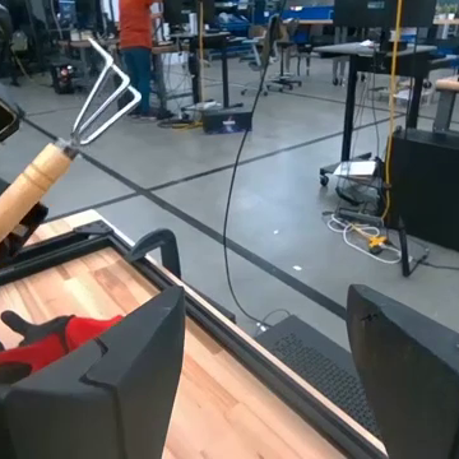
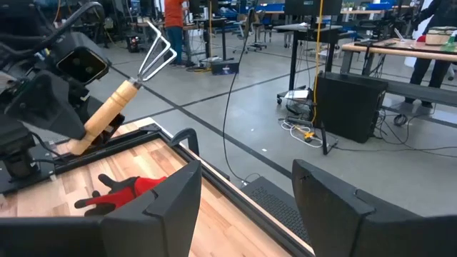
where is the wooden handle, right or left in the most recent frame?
Left.
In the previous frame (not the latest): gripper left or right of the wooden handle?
Right.
